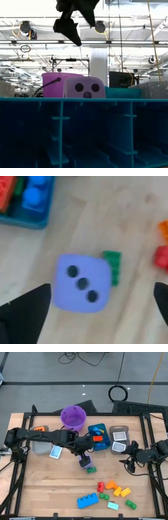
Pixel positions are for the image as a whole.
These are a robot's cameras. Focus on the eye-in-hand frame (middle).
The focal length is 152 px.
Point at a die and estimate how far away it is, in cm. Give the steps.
Position in the image: (81, 283)
Opposite edges: (78, 312), (86, 255)
Span in the image = √((86 − 78)² + (312 − 255)²) = 58 px
Real span ≈ 7.7 cm
Depth = focal length × real span / span in the image = 152 × 7.7 / 58 = 20.2 cm
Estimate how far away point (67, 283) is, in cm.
20.0
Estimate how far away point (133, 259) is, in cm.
30.1
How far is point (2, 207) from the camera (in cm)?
22.7
